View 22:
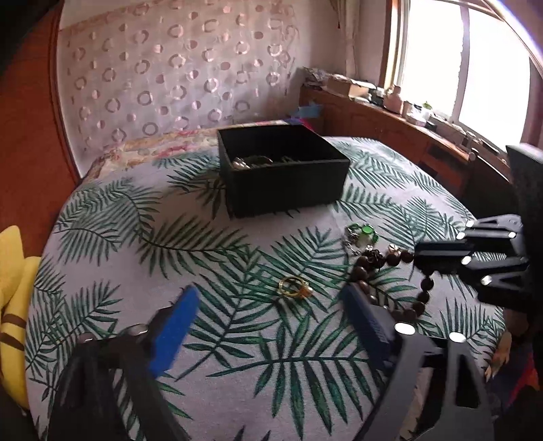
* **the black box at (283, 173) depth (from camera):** 18.8 cm
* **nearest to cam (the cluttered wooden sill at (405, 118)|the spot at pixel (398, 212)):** the spot at pixel (398, 212)
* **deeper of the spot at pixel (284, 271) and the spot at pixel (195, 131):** the spot at pixel (195, 131)
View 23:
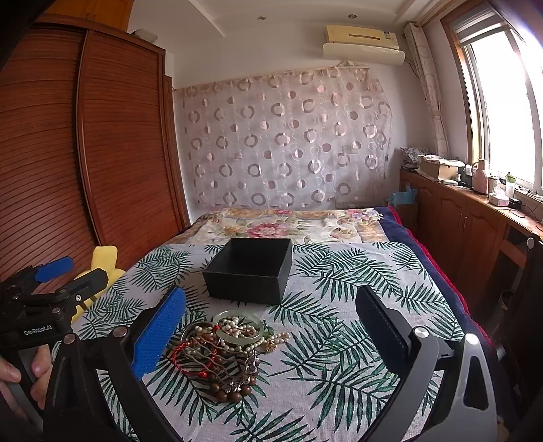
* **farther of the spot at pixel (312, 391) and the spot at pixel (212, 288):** the spot at pixel (212, 288)
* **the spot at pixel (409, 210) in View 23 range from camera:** 158.1 cm
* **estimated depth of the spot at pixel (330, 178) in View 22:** 21.0 cm
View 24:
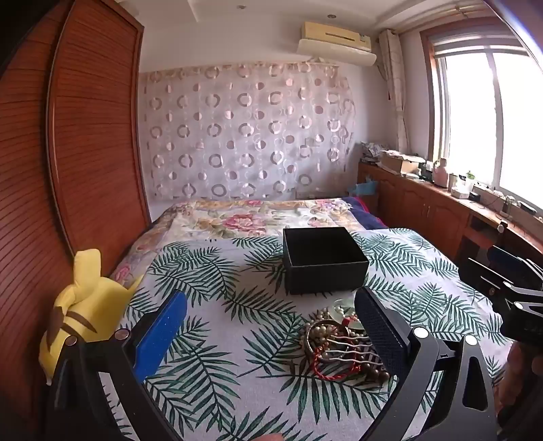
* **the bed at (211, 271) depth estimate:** 37.7 cm
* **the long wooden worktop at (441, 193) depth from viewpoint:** 109.7 cm
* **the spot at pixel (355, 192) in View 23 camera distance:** 207.8 cm
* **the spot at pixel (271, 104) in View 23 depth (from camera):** 187.8 cm
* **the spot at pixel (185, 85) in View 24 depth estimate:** 161.6 cm
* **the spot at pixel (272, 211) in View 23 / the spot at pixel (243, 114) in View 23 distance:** 116.8 cm
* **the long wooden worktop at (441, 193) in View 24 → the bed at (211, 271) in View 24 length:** 154.3 cm
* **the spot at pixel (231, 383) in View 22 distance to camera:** 10.4 cm
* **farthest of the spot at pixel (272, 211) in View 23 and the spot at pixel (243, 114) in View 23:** the spot at pixel (243, 114) in View 23
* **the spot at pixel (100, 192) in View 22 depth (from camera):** 24.3 cm
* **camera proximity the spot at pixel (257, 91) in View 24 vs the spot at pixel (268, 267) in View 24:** the spot at pixel (268, 267) in View 24
